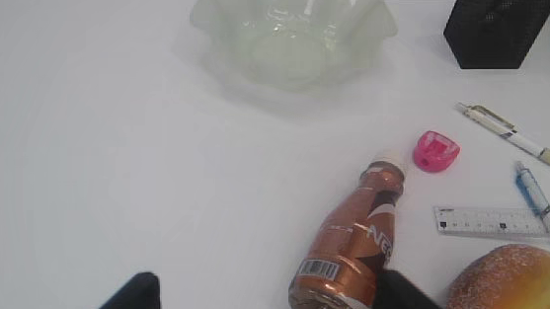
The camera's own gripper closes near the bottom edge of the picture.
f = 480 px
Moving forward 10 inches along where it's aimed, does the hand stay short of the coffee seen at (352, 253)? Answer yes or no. no
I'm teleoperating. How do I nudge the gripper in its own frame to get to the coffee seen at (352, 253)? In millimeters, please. It's 62 millimeters to the right, 97 millimeters down and 197 millimeters forward in the gripper's frame.
